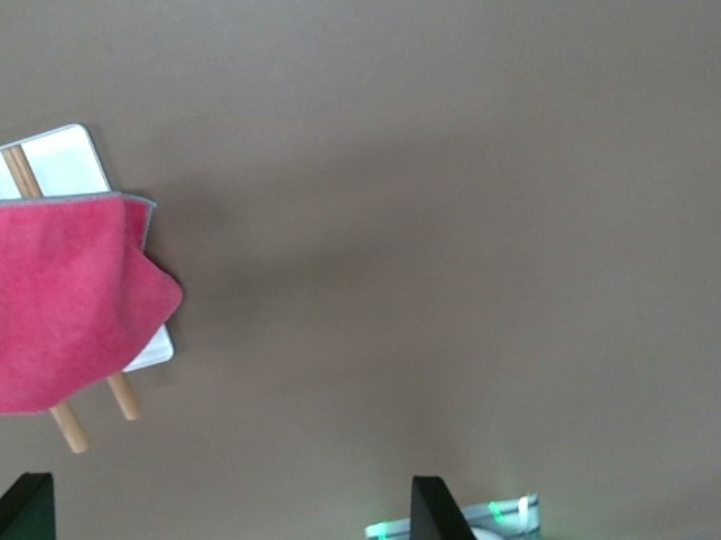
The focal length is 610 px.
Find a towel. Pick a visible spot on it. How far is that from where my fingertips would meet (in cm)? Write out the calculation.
Where the fingertips would meet: at (236, 483), depth ≈ 16.4 cm
Towel: at (35, 305), depth ≈ 44.3 cm
Forward = object depth − fingertip depth = 44.3 − 16.4 = 27.9 cm
Right of the fingertips ≈ -16.6 cm
Down from the fingertips ≈ -2.5 cm
Total distance = √(forward² + right² + down²) = √(27.9² + (-16.6)² + (-2.5)²) = 32.6 cm
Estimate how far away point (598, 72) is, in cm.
51.9
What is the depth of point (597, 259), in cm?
58.0
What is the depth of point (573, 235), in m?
0.57
